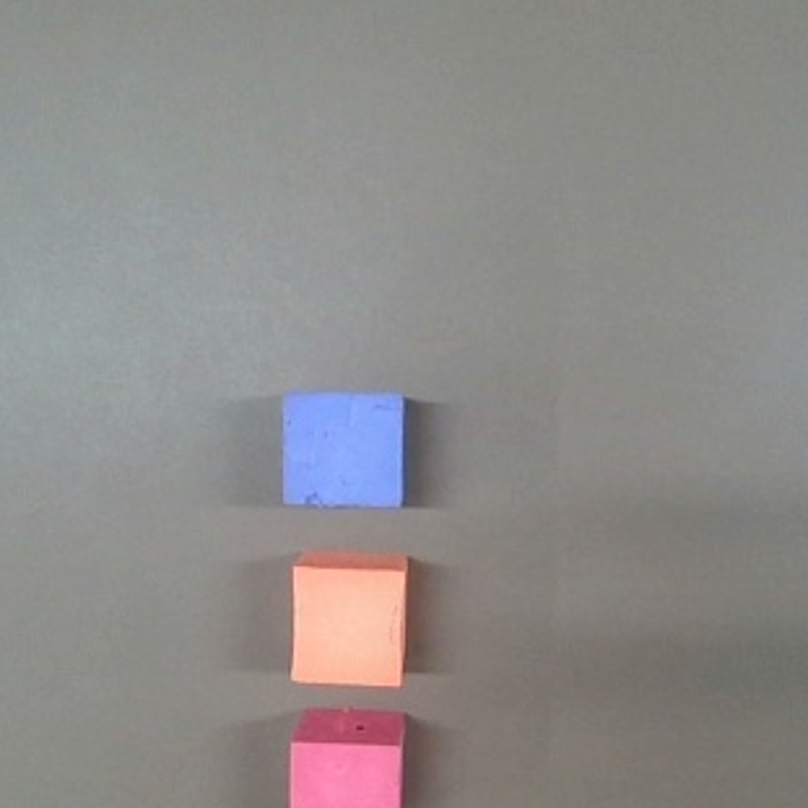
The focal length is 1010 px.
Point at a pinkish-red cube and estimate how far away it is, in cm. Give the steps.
Pixel: (349, 780)
Edges: (292, 778), (401, 778)
Span in the image = 401 − 292 = 109 px
Actual span ≈ 5.9 cm
Distance = focal length × actual span / span in the image = 1010 × 5.9 / 109 = 54.7 cm
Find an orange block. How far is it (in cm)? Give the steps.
Pixel: (349, 619)
Edges: (350, 554), (350, 684)
Span in the image = 684 − 554 = 130 px
Actual span ≈ 6.9 cm
Distance = focal length × actual span / span in the image = 1010 × 6.9 / 130 = 53.6 cm
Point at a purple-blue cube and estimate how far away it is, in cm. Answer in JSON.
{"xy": [341, 453], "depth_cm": 52.2}
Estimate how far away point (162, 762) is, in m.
0.603
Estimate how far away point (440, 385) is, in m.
0.578
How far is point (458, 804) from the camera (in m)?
0.611
